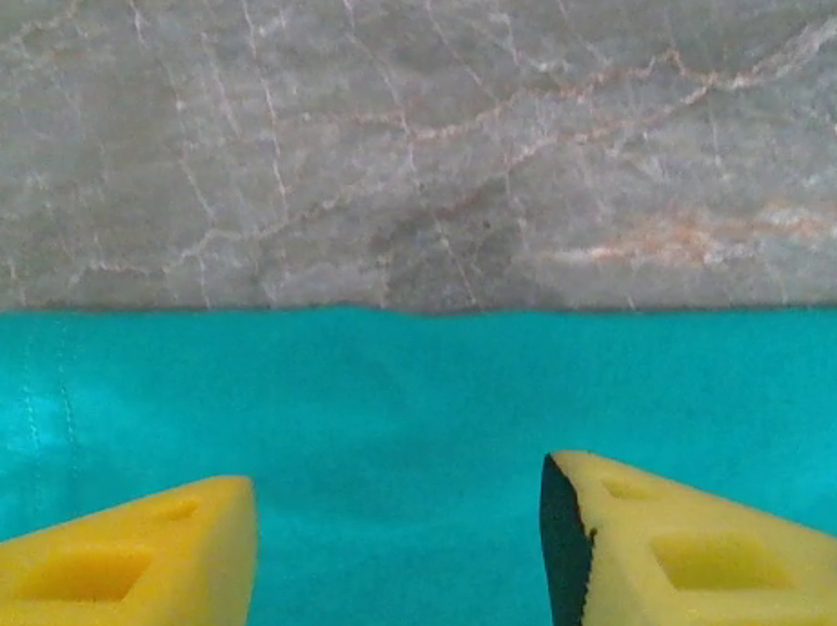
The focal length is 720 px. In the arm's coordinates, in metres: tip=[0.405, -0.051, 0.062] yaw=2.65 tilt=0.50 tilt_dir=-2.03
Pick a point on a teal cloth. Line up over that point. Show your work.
Teal cloth: at (393, 434)
Where the gripper would land: (404, 416)
Gap right in the image ~ -0.002 m
Gap up in the image ~ -0.005 m
Image right, in the arm's axes = (cos(yaw), sin(yaw)) = (cos(2.65), sin(2.65)) = (-0.882, 0.472)
Image up, in the arm's axes = (-sin(yaw), cos(yaw)) = (-0.472, -0.882)
Move = gap right * image right + gap up * image up = -0.002 * (-0.882, 0.472) + (-0.005) * (-0.472, -0.882) = (0.004, 0.003) m
Goal = tip + move = (0.405, -0.051) + (0.004, 0.003) = (0.409, -0.048) m
Distance to move = sqrt(0.004**2 + 0.003**2) = 0.005 m
Lined up already (within 0.02 m)? 0.005 < 0.02, so yes
